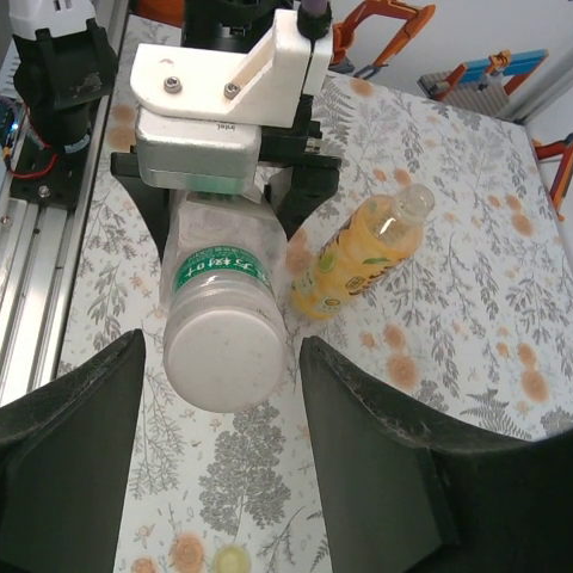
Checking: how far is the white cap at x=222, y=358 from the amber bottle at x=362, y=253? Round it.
0.29 m.

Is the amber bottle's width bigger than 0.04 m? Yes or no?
Yes.

